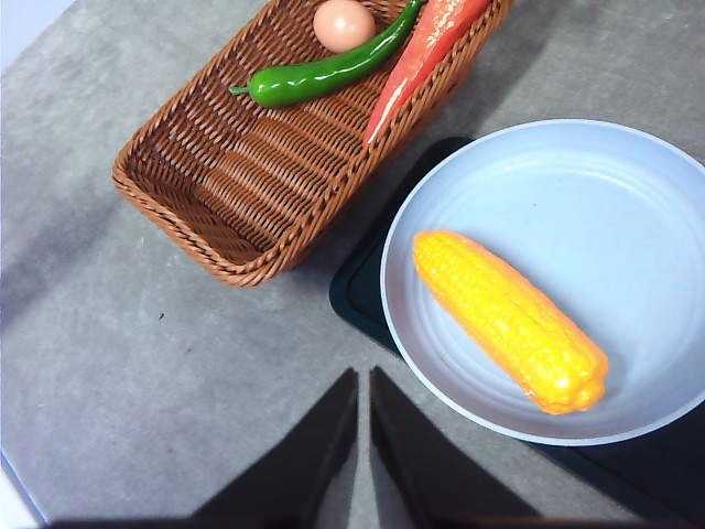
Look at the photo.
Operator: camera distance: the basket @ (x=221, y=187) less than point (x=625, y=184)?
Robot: No.
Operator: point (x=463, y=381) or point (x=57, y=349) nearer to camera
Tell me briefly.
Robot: Point (x=463, y=381), by the look of it.
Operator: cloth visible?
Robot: No.
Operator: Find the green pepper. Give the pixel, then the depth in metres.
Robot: (x=325, y=72), 0.402 m
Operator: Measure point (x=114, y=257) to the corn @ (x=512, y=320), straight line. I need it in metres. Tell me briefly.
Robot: Looks like 0.342 m.
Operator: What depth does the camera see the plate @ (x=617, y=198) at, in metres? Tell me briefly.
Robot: Around 0.310 m.
